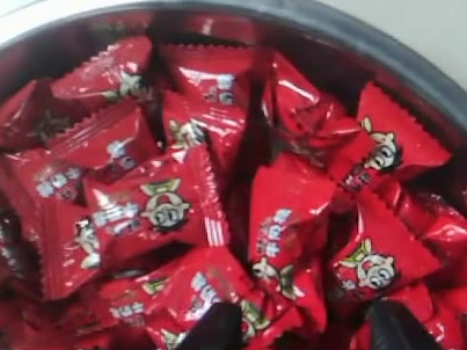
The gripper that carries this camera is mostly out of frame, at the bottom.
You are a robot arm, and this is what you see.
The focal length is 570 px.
For the fingers to point straight at the steel bowl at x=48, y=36, how much horizontal and vertical travel is needed (cm)? A rough figure will do. Count right and up as positive.
[-7, +6]

Compute the depth of the steel bowl in camera coordinates. Report lengths in cm. A rough figure will do.
16

